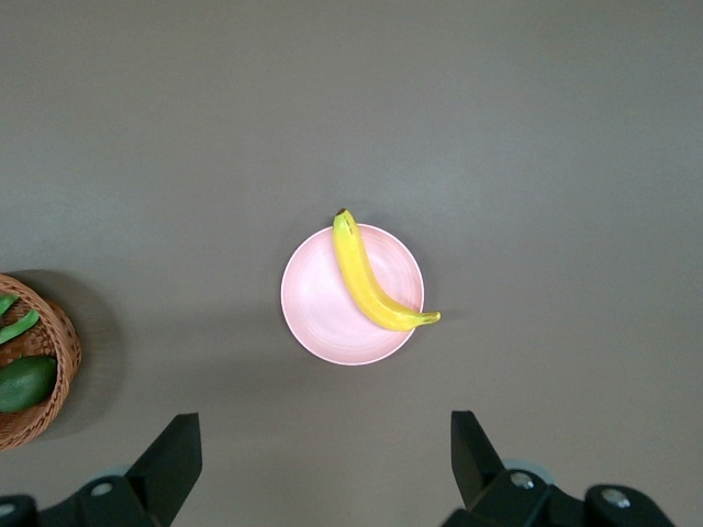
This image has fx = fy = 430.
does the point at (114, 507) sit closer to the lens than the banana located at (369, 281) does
Yes.
